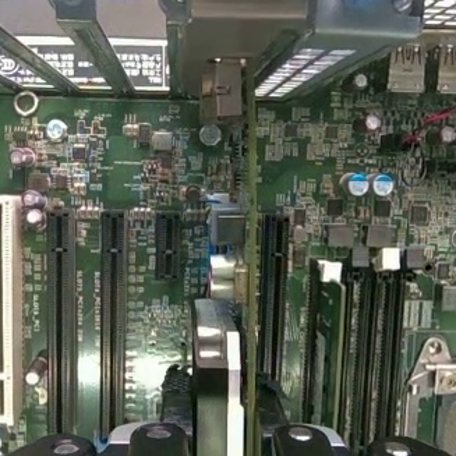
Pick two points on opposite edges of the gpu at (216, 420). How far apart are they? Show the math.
Physical size ~ 1.2 cm
Edge pixels: (194, 420), (243, 420)
Size in pixels = 243 - 194 = 49 px
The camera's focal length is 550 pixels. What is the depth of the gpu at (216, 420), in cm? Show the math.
Depth = focal length * physical size / size in pixels = 550 * 1.2 / 49 = 13.5 cm
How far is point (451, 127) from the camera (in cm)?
20.3
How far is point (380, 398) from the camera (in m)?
0.22
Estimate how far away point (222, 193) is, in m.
0.21
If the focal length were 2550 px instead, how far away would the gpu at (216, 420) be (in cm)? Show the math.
Depth = focal length * physical size / size in pixels = 2550 * 1.2 / 49 = 62.4 cm
